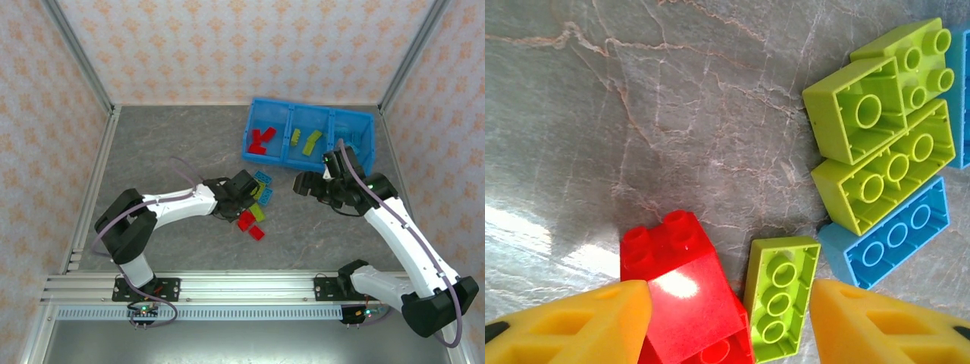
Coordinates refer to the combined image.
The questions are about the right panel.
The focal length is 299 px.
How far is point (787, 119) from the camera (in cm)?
12.9
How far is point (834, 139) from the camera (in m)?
0.120
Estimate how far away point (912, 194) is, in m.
0.140
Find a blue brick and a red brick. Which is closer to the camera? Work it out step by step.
Blue brick: pixel (890, 234), depth ≈ 14.8 cm
Red brick: pixel (684, 292), depth ≈ 9.5 cm
Depths: 9.5 < 14.8
Closer to the camera: red brick
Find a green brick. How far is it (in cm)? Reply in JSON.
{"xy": [780, 296], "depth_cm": 14.4}
